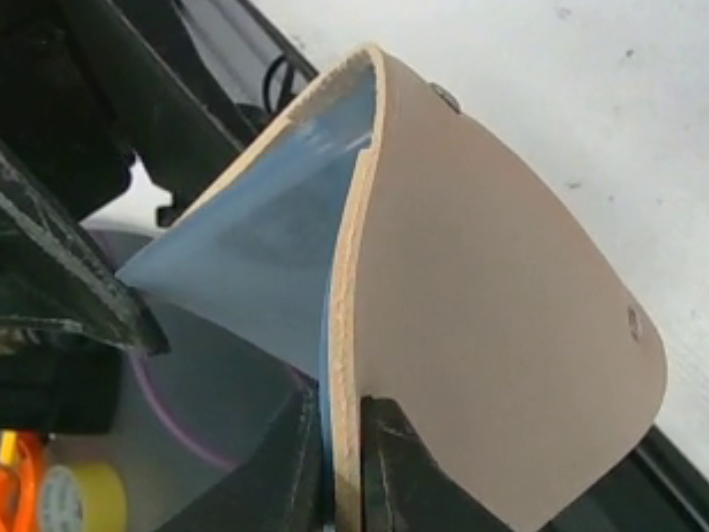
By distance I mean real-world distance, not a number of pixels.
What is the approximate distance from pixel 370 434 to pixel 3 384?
73.3 cm

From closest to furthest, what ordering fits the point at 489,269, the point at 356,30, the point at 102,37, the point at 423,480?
the point at 423,480 < the point at 489,269 < the point at 102,37 < the point at 356,30

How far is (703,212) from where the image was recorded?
47.6 centimetres

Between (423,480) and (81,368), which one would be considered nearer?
(423,480)

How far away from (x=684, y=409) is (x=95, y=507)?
53.5cm

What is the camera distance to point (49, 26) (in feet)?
0.713

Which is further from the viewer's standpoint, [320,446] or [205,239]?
[205,239]

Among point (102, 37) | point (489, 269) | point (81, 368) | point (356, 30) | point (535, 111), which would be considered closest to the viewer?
point (489, 269)

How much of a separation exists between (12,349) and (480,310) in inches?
28.49

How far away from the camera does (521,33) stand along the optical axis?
1.845ft

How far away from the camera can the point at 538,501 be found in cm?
18.3

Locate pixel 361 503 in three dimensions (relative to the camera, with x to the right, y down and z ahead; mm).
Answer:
(1, 29, 108)

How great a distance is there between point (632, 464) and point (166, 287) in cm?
37.7

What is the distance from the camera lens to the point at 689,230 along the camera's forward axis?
1.574 ft

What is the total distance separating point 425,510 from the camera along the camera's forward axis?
0.092m

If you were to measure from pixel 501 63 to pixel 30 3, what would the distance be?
1.317ft

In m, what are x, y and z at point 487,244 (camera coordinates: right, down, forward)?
(0.025, -0.004, 0.172)

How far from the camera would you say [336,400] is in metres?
0.125

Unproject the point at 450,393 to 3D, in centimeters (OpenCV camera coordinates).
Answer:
(1.7, 2.3, 15.9)

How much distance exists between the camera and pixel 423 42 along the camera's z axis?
61.7 cm

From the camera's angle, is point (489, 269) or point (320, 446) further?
point (489, 269)

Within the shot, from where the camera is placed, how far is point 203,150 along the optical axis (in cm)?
19.9

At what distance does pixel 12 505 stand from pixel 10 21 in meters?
0.799
